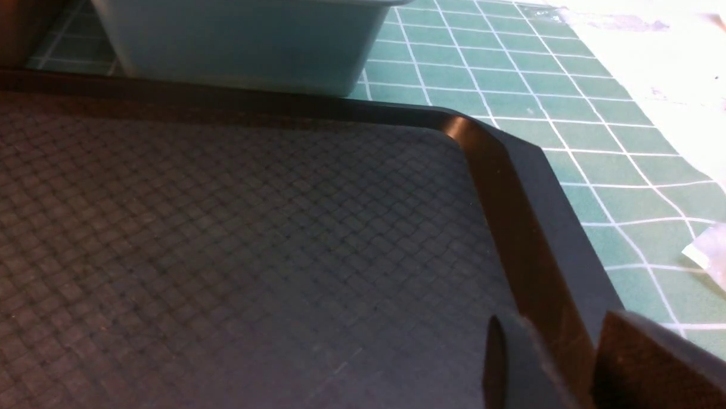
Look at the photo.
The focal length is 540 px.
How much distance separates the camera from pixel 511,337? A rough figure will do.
10 cm

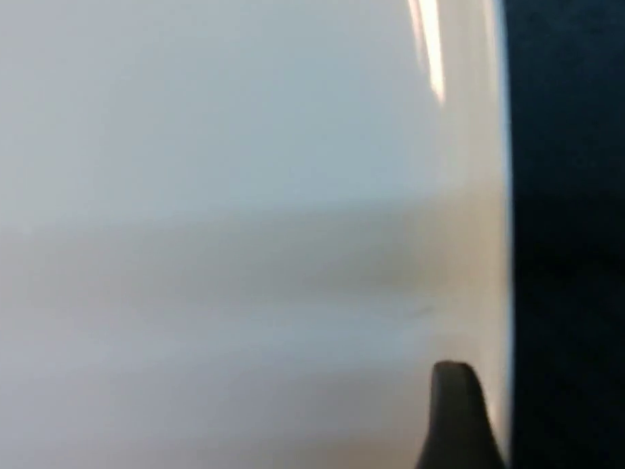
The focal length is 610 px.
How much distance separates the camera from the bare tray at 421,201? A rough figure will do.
15 cm

